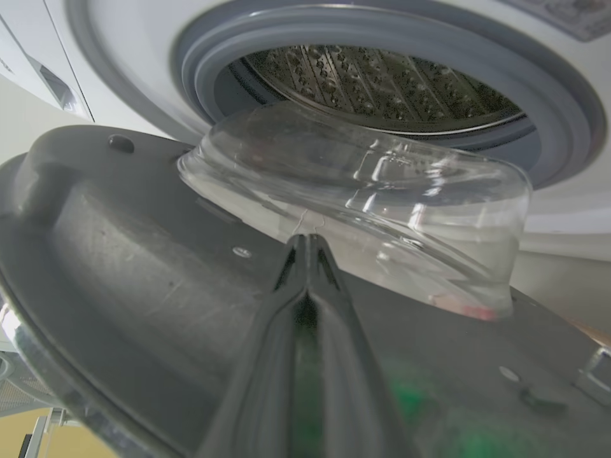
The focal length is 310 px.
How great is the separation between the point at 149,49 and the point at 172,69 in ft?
0.083

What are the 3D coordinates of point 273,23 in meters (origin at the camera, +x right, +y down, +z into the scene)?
(-0.017, -0.111, 0.167)

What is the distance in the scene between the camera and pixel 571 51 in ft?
0.462

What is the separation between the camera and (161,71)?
26.2cm

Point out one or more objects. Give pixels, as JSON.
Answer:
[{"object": "ribbed steel drum", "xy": [380, 82]}]

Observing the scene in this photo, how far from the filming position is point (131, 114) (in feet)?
1.120

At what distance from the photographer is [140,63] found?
256 millimetres

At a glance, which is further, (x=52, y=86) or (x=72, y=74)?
(x=52, y=86)

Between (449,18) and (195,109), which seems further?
(195,109)

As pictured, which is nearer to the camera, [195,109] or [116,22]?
[116,22]

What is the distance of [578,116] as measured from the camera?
7.30 inches

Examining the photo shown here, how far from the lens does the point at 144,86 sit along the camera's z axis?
0.986 ft

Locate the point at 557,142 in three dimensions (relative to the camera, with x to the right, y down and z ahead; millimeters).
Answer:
(178, -61, 220)

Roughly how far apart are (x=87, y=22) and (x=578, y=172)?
0.383 meters

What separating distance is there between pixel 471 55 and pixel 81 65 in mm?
292

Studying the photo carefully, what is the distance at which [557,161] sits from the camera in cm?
24.2

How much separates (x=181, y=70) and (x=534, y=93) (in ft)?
0.822

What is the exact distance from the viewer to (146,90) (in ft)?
1.016
